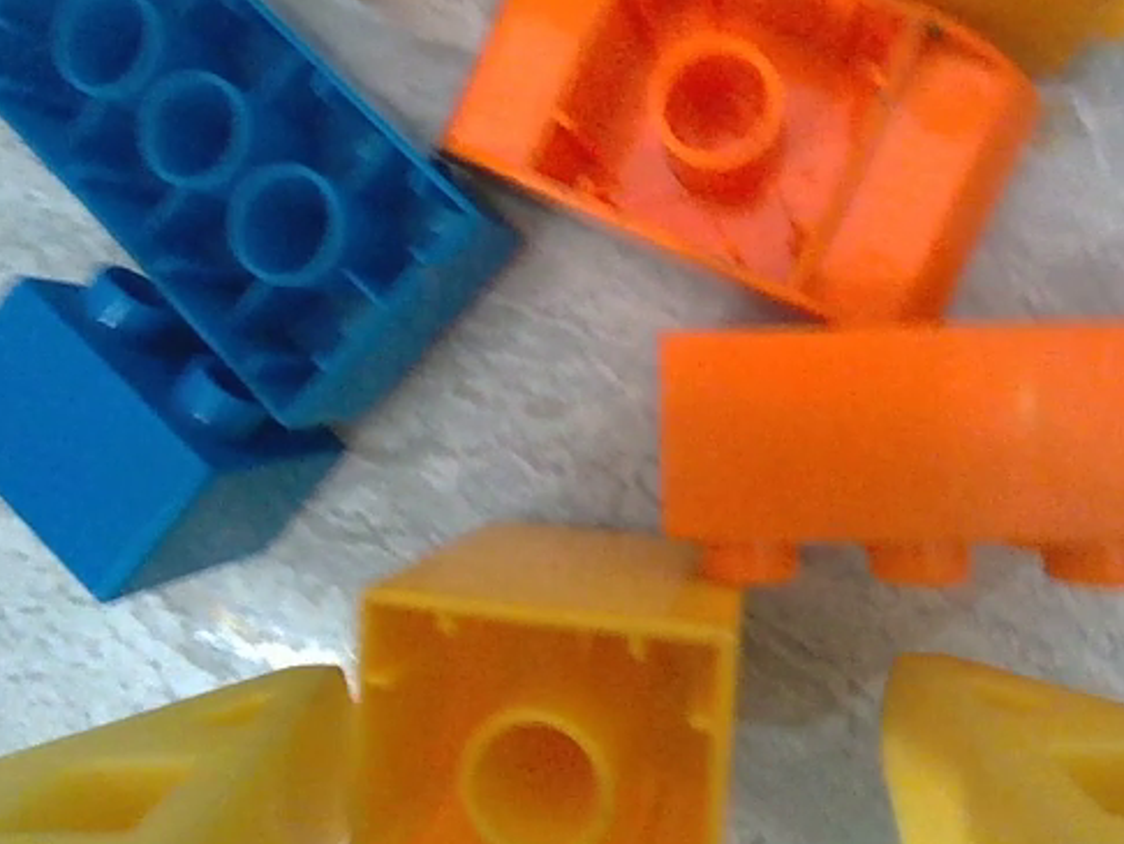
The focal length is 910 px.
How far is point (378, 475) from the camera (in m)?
0.121
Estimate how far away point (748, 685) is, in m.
0.112
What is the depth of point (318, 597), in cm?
12.2
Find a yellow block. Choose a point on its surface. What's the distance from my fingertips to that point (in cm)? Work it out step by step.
Where the fingertips would meet: pixel (619, 703), depth ≈ 9.3 cm
Yellow block: pixel (546, 706), depth ≈ 7.6 cm
Ahead = object depth - fingertip depth = 7.6 - 9.3 = -1.7 cm
Right of the fingertips ≈ -0.6 cm
Down from the fingertips ≈ -0.6 cm
Total distance = √(ahead² + right² + down²) = √((-1.7)² + (-0.6)² + (-0.6)²) = 1.9 cm
